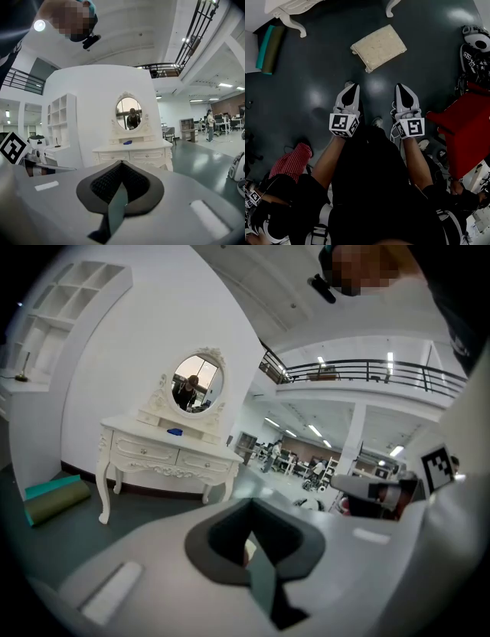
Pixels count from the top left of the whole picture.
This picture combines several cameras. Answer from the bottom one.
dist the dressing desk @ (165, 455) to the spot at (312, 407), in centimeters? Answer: Approximately 372.4 centimeters.
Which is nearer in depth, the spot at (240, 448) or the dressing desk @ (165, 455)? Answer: The dressing desk @ (165, 455).
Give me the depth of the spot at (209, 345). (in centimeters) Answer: Approximately 85.6 centimeters.
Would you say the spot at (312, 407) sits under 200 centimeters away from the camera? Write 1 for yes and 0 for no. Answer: 0
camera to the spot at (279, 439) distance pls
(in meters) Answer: Approximately 5.394 meters.
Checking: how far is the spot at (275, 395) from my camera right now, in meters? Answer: Approximately 3.507 meters.
